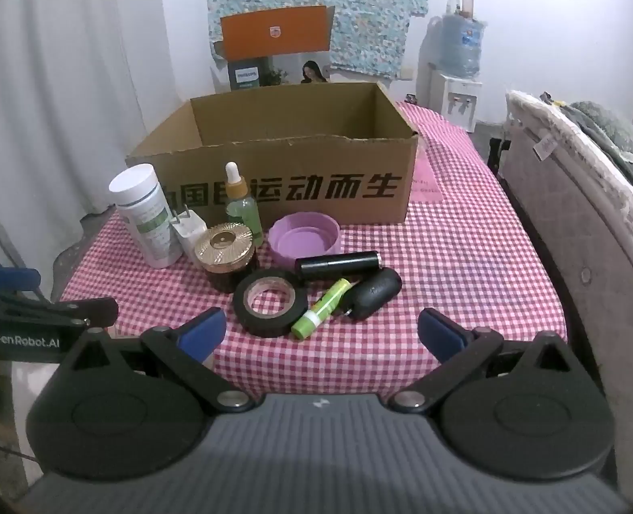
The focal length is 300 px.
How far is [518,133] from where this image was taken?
2.129 ft

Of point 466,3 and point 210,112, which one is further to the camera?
point 466,3

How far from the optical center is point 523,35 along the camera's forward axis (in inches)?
48.98

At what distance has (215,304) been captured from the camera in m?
0.27

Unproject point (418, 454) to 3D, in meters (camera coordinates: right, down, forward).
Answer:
(0.017, 0.034, 0.041)

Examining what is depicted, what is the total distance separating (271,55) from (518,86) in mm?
1752

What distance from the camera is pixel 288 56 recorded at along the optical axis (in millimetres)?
1079

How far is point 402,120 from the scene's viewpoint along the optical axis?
29.0cm

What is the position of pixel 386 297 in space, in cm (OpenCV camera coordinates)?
(6.1, 3.6, 25.5)

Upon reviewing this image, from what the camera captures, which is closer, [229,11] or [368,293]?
[368,293]

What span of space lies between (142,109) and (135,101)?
0.276 feet

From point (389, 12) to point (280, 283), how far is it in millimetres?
1942

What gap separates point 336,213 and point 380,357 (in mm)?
165

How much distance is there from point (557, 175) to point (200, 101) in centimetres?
75.1

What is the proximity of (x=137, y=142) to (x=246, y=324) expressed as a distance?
4.986 ft

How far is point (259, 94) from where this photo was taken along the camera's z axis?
0.43m

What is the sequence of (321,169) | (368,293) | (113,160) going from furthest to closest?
(113,160), (321,169), (368,293)

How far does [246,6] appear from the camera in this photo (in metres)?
1.37

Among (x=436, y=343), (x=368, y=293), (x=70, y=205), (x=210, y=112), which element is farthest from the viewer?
(x=70, y=205)

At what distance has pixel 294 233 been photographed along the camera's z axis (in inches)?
12.75

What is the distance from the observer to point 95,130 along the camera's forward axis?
1.03 meters

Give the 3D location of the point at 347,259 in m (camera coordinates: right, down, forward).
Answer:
(0.027, 0.002, 0.266)

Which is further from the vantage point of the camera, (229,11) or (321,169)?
(229,11)
